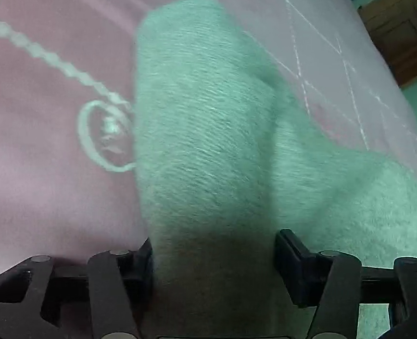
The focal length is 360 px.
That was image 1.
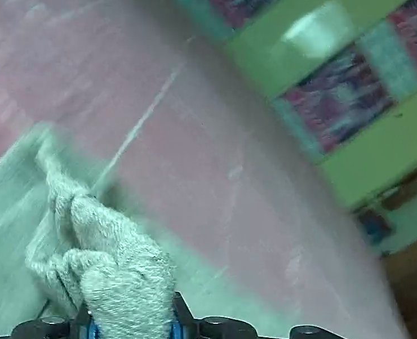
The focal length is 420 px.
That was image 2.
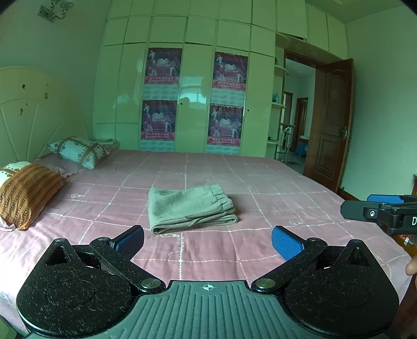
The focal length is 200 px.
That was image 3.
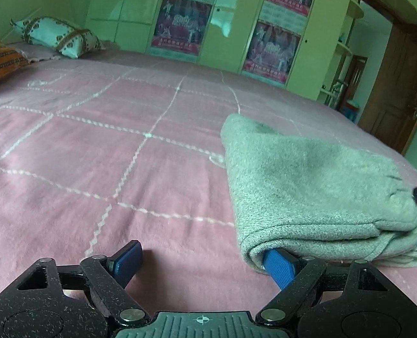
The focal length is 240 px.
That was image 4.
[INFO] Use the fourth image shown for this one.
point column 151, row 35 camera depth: 1662 millimetres
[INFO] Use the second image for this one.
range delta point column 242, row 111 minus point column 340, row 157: -1258 millimetres
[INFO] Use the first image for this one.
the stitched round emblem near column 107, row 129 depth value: 162 millimetres
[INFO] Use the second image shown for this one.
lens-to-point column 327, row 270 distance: 701 millimetres
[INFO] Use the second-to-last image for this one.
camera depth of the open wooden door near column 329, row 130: 2506 millimetres
